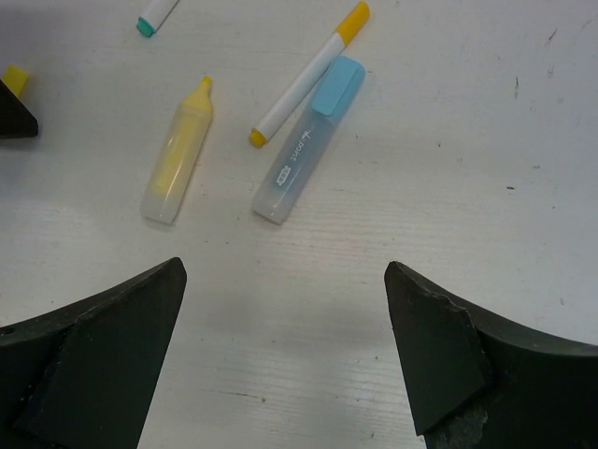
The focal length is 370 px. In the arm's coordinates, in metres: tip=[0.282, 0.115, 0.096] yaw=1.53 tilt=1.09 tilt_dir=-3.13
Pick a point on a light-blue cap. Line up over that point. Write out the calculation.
Light-blue cap: pixel (338, 86)
Spot straight below the gripper: (301, 282)
Error right in the image ≈ 0.025 m
Error up in the image ≈ 0.122 m
Image right, in the arm's axes = (cos(yaw), sin(yaw)) = (cos(1.53), sin(1.53)) = (0.041, 0.999)
Image up, in the arm's axes = (-sin(yaw), cos(yaw)) = (-0.999, 0.041)
Move = error right * image right + error up * image up = 0.025 * (0.041, 0.999) + 0.122 * (-0.999, 0.041) = (-0.121, 0.030) m
Target = tip + move = (0.282, 0.115) + (-0.121, 0.030) = (0.161, 0.145) m
Length of the move = sqrt((-0.121)^2 + 0.030^2) = 0.125 m
Lined up before moving (within 0.02 m)? 0.125 >= 0.02, so no
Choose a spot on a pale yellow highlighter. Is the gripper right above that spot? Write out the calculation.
Pale yellow highlighter: pixel (177, 159)
Spot straight below the gripper: (301, 282)
Error right in the image ≈ -0.078 m
Error up in the image ≈ 0.077 m
Image right, in the arm's axes = (cos(yaw), sin(yaw)) = (cos(1.53), sin(1.53)) = (0.041, 0.999)
Image up, in the arm's axes = (-sin(yaw), cos(yaw)) = (-0.999, 0.041)
Move = error right * image right + error up * image up = -0.078 * (0.041, 0.999) + 0.077 * (-0.999, 0.041) = (-0.080, -0.075) m
Target = tip + move = (0.282, 0.115) + (-0.080, -0.075) = (0.202, 0.040) m
Length of the move = sqrt((-0.080)^2 + (-0.075)^2) = 0.110 m
Lined up (within 0.02 m)? 0.110 >= 0.02, so no
